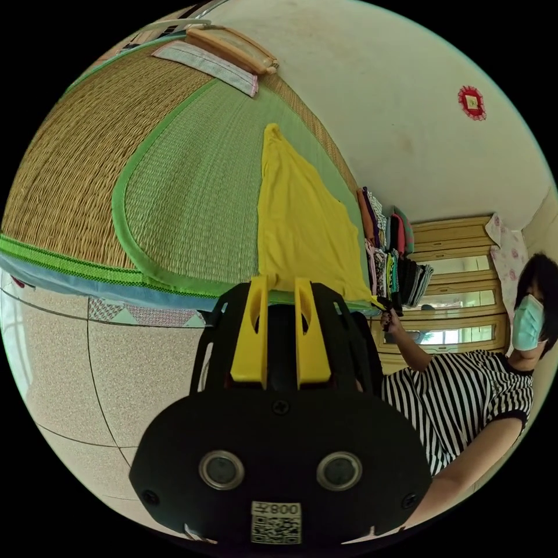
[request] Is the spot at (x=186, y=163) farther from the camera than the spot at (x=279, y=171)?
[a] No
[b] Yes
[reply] a
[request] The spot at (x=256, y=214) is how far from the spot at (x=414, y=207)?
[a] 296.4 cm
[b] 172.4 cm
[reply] a
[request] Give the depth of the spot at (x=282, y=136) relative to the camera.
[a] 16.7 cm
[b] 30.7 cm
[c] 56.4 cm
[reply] c
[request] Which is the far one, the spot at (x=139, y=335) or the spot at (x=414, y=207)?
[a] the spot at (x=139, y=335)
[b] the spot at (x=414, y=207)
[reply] b
